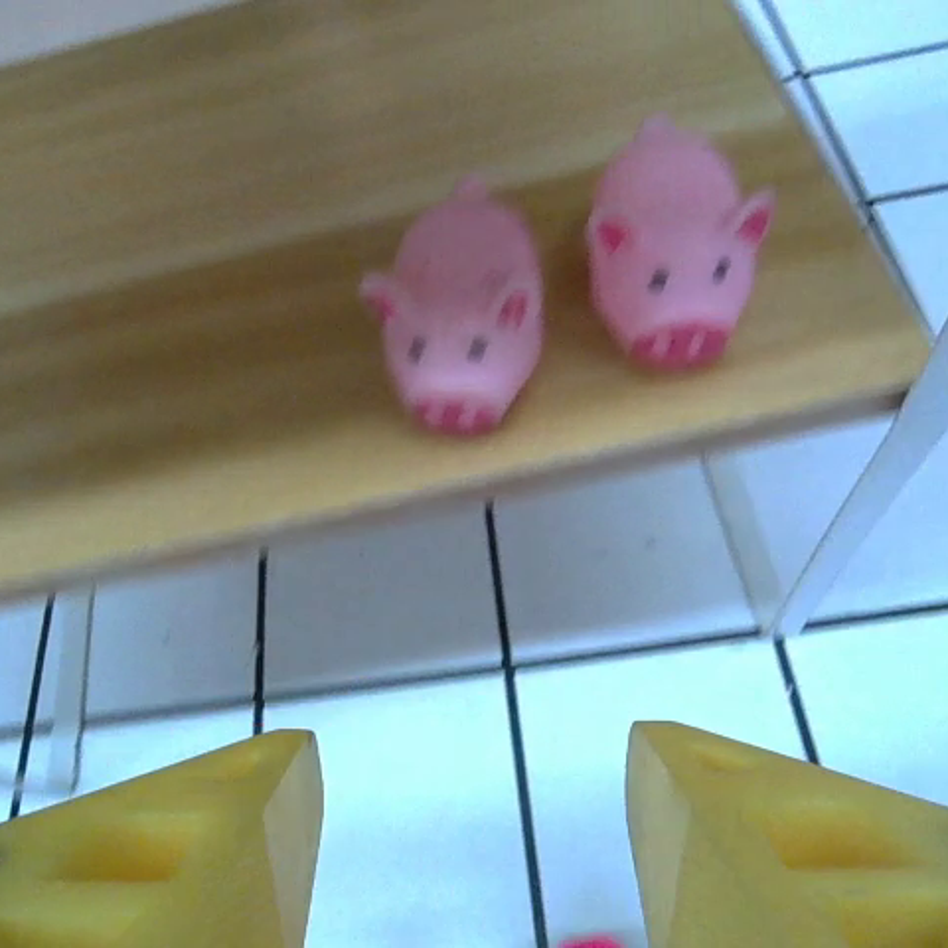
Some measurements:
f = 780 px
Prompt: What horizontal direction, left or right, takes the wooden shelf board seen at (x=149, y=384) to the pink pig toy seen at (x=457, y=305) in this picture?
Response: Right

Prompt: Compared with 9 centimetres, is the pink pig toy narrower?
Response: Yes

